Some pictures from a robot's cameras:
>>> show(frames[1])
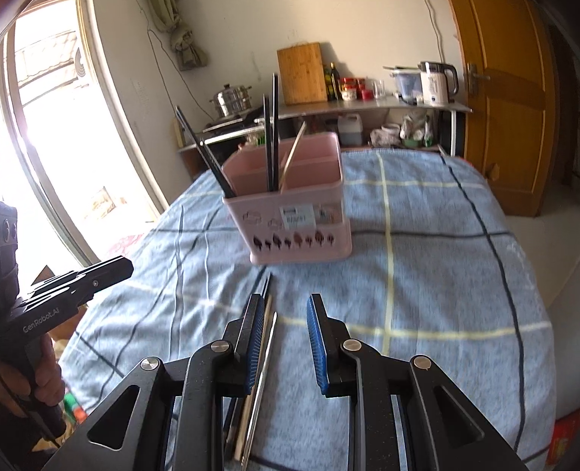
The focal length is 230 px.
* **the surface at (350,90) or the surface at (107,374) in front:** the surface at (107,374)
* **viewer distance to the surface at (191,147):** 55.2 in
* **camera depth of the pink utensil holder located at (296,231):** 11.5 in
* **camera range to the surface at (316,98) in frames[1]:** 53.9 in
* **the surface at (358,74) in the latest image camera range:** 48.5 in
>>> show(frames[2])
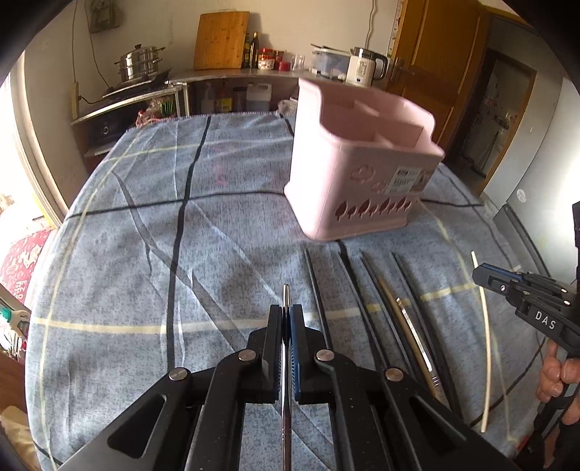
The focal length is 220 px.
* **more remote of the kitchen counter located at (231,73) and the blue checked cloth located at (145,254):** the kitchen counter
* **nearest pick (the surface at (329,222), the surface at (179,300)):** the surface at (179,300)
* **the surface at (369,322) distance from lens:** 6.9 in
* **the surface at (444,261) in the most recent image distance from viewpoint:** 8.9 in
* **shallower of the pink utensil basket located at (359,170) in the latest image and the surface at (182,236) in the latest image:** the pink utensil basket located at (359,170) in the latest image
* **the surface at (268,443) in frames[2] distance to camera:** 4.4 in
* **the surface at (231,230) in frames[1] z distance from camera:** 16.3 in
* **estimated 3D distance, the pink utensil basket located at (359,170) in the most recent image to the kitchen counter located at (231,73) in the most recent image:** 45.2 in
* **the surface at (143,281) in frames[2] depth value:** 6.8 in
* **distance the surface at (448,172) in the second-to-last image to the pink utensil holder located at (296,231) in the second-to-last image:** 14.9 in
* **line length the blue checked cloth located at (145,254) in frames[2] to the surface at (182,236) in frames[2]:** 1.7 in
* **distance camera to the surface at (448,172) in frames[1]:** 15.9 in
